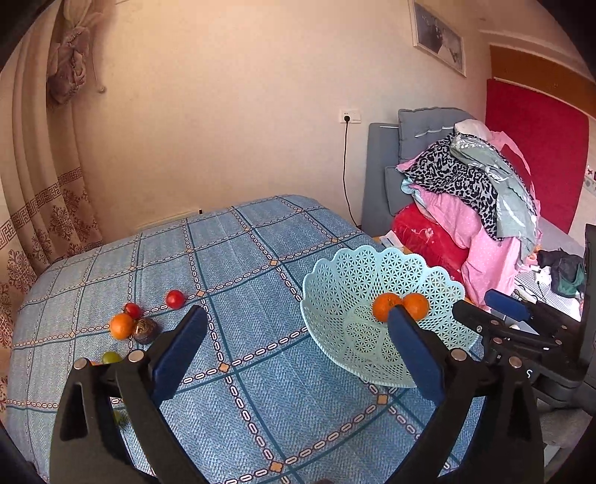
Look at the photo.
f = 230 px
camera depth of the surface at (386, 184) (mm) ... 1400
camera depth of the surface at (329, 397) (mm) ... 196
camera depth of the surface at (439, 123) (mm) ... 1316
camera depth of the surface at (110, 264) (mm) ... 368
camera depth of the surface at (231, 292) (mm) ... 327
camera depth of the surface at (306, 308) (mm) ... 229
